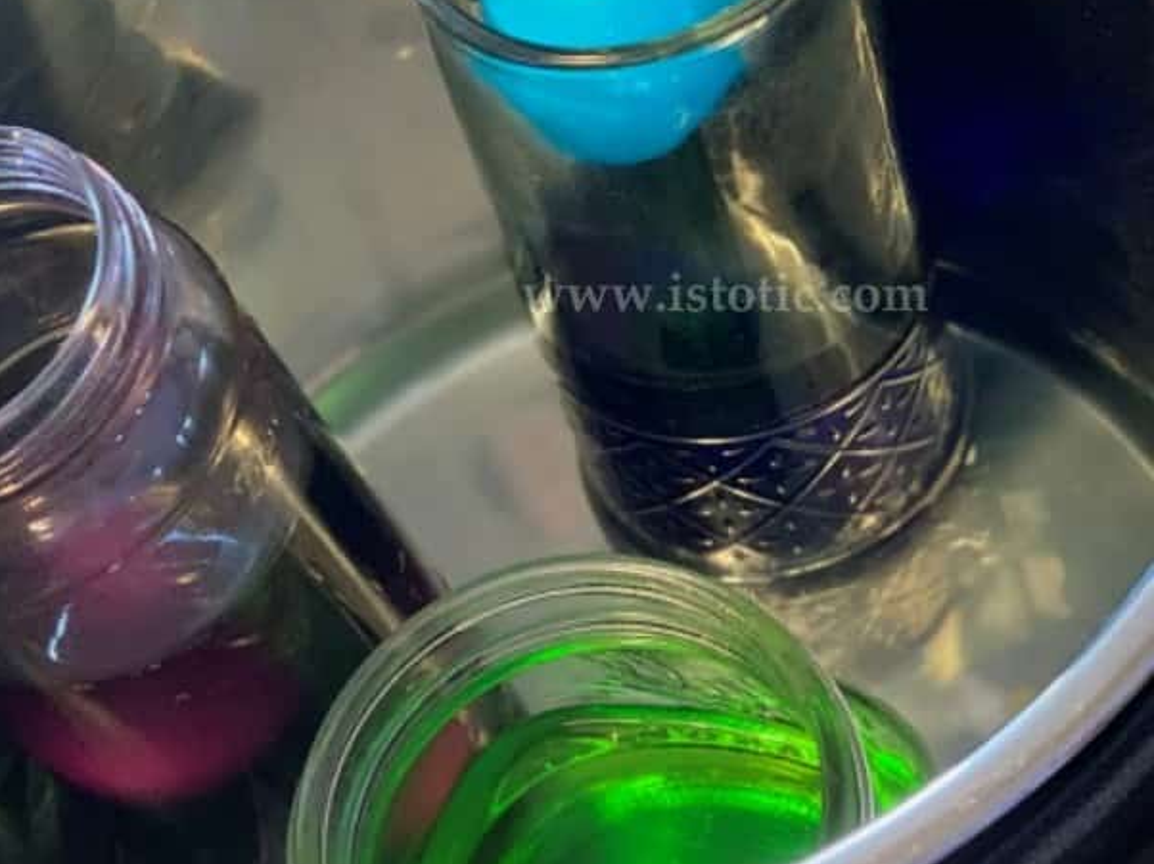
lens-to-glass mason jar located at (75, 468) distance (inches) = 17.3
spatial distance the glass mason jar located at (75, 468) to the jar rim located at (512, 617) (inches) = 3.0
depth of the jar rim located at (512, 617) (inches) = 18.9
